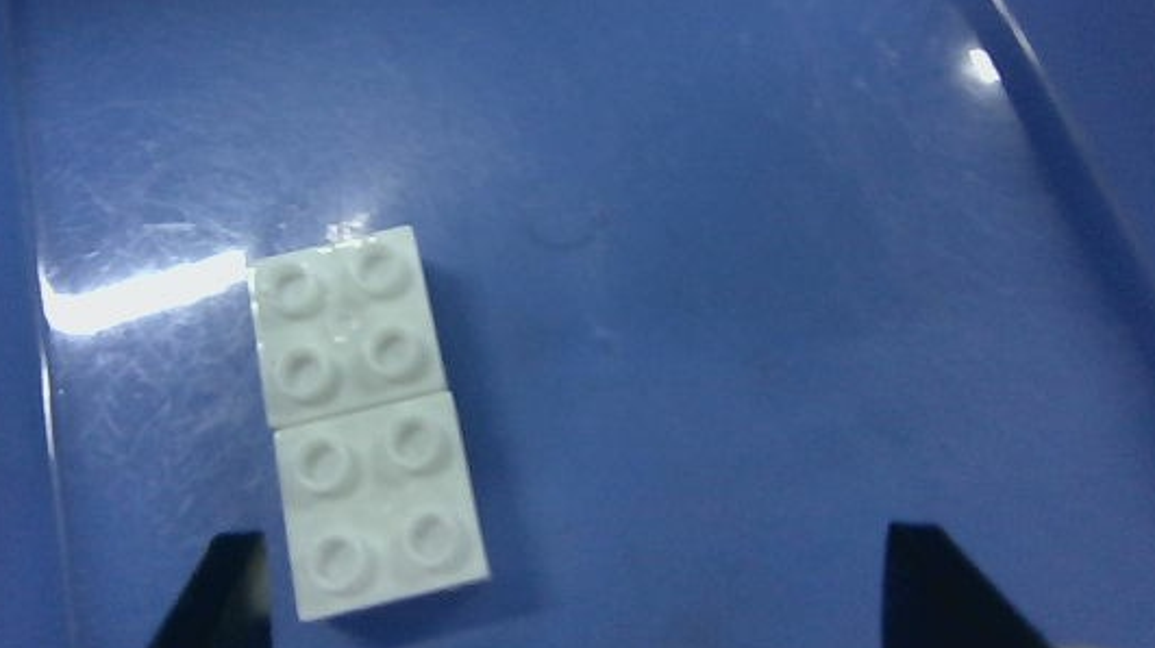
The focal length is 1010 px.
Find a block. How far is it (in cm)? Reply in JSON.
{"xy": [383, 529], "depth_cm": 17.4}
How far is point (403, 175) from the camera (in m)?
0.218
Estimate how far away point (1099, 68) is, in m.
0.206
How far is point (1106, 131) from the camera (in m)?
0.206
